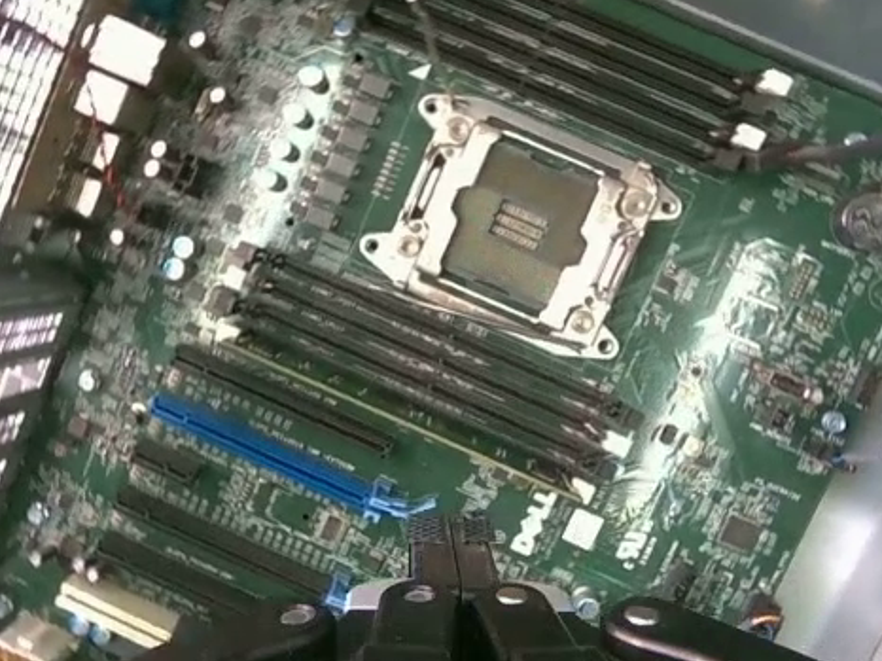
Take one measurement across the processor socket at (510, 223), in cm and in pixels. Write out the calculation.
Physical size ≈ 8.3 cm
Edges: (415, 184), (625, 270)
Size in pixels = √((625 − 415)² + (270 − 184)²) = 227 px
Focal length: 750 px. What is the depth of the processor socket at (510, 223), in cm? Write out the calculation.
Distance = focal length × physical size ÷ size in pixels = 750 × 8.3 ÷ 227 = 27.4 cm
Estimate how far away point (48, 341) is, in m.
0.278
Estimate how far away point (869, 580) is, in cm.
29.2
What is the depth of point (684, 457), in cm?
27.8
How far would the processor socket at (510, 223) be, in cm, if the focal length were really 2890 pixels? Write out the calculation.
Distance = focal length × physical size ÷ size in pixels = 2890 × 8.3 ÷ 227 = 105.7 cm
